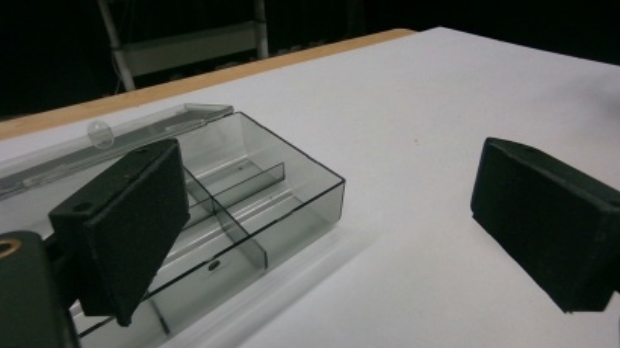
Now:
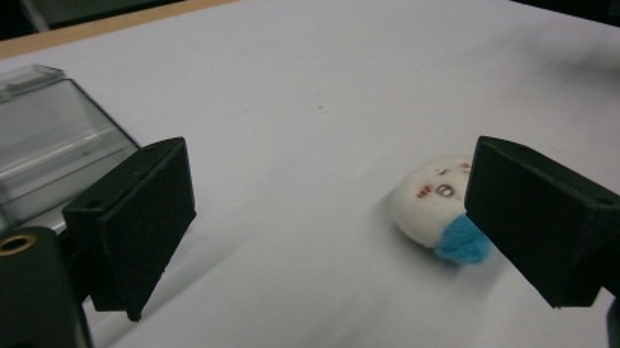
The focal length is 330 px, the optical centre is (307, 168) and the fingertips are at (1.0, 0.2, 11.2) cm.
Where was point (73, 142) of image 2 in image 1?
[231, 160]
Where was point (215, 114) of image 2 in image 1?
[332, 143]
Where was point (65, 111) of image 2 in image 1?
[232, 135]
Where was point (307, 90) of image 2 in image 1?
[402, 127]
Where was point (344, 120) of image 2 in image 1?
[437, 150]
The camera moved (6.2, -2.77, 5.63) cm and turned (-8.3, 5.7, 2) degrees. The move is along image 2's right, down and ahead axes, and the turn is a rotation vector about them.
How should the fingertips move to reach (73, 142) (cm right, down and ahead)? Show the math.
In image 1: (231, 160)
Lens distortion: small
Without the rotation = (231, 160) rotated by (8.3, -5.7, -2) degrees = (193, 114)
Shift in x = 193 − 73 = 120 px
Pixels from centre = 193 − 307 = -114 px
Depth = (focal length × move right − pixels from centre × move ahead) / shift = (330 × 6.2 − (-114) × 5.63) / 120 = (2046 − (-641.82)) / 120 = 2687.82 / 120 = 22.4 cm
Right of the camera ≈ -16.1 cm
Down from the camera ≈ -1.7 cm
From the fingertips = (right, down, depth) − fingertips = (-16.1, -1.7, 22.4) − (1.0, 0.2, 11.2) = (-17.1, -1.9, 11.2) cm
If I closed now, would that point be between the fingertips? no
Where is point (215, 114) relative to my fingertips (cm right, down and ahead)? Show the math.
In image 1: (332, 143)
Lens distortion: small
Without the rotation = (332, 143) rotated by (8.3, -5.7, -2) degrees = (298, 94)
Shift in x = 298 − 215 = 83 px
Pixels from centre = 298 − 307 = -9 px
Depth = (focal length × move right − pixels from centre × move ahead) / shift = (330 × 6.2 − (-9) × 5.63) / 83 = (2046 − (-50.67)) / 83 = 2096.67 / 83 = 25.3 cm
Right of the camera = (x − centre x) × depth / focal length = (215 − 307) × 25.3 / 330 = -7.1 cm
Down from the camera = (y − centre y) × depth / focal length = (114 − 168) × 25.3 / 330 = -4.1 cm
From the fingertips = (right, down, depth) − fingertips = (-7.1, -4.1, 25.3) − (1.0, 0.2, 11.2) = (-8.1, -4.3, 14.1) cm
If I closed now, would that point be between the fingertips? no
